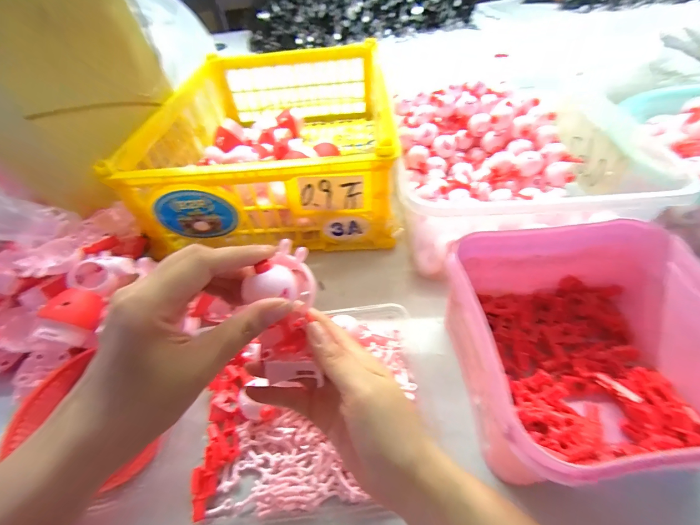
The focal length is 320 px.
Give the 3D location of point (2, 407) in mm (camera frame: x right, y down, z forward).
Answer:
(-386, 161, 359)

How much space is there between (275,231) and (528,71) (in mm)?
752

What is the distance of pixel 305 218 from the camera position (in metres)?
0.432

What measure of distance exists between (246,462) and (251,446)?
0.041 feet

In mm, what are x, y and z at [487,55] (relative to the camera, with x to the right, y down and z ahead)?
(390, -588, 919)

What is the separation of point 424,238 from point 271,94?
1.822 ft

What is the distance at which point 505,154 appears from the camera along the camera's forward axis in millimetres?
493

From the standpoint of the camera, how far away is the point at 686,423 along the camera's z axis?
249 mm

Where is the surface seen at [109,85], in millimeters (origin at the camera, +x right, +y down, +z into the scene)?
(-385, -283, 518)

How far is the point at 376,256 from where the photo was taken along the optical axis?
453 millimetres

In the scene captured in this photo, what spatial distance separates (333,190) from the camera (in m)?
0.394

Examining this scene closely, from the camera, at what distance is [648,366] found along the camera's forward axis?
304 mm

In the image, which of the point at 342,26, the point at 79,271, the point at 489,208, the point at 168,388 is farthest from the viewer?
the point at 342,26

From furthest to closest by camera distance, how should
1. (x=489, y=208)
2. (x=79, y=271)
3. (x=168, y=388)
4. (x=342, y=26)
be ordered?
(x=342, y=26) > (x=79, y=271) > (x=489, y=208) > (x=168, y=388)

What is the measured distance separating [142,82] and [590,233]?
73.5 centimetres

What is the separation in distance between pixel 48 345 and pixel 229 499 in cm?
25.3

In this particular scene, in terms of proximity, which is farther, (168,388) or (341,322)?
(341,322)

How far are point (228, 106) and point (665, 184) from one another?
76.5 cm

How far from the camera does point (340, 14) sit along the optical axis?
3.628 ft

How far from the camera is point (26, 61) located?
1.227 ft

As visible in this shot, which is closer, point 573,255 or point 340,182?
point 573,255

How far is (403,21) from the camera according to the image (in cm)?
112.4

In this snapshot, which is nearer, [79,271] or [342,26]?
[79,271]
